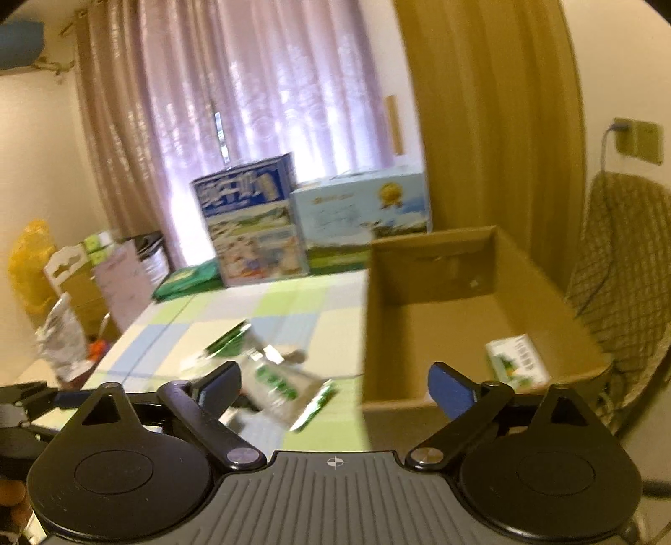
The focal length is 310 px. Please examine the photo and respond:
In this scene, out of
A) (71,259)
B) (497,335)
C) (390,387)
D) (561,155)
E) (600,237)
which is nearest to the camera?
(390,387)

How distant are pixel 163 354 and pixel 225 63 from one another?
1405mm

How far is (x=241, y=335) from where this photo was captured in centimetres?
44.4

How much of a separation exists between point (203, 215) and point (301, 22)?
1171 mm

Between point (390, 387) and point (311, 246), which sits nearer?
point (390, 387)

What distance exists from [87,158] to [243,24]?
121.8 centimetres

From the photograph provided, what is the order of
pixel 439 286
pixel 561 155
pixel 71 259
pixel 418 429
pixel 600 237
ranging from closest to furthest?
pixel 418 429
pixel 439 286
pixel 600 237
pixel 561 155
pixel 71 259

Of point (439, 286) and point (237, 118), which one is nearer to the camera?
point (439, 286)

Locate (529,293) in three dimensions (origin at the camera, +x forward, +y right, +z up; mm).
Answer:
(341, 248, -9)

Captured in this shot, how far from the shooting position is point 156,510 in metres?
0.04

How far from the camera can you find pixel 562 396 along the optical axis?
6.7cm

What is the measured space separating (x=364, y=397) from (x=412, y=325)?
0.861 feet

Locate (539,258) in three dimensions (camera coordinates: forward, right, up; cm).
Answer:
(77.0, 59.7, 8.0)

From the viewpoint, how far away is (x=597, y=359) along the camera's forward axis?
0.19 m

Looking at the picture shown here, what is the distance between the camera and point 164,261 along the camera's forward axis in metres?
1.50

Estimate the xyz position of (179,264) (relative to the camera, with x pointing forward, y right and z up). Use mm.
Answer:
(1592, -850, 120)

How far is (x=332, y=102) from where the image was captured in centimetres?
127.9

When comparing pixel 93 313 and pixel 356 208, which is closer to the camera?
pixel 356 208

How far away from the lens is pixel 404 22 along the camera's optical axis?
51.3cm

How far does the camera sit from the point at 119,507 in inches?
1.32

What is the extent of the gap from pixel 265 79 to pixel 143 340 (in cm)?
129.1

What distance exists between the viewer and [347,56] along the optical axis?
115.0 centimetres

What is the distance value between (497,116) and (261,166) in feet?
1.85
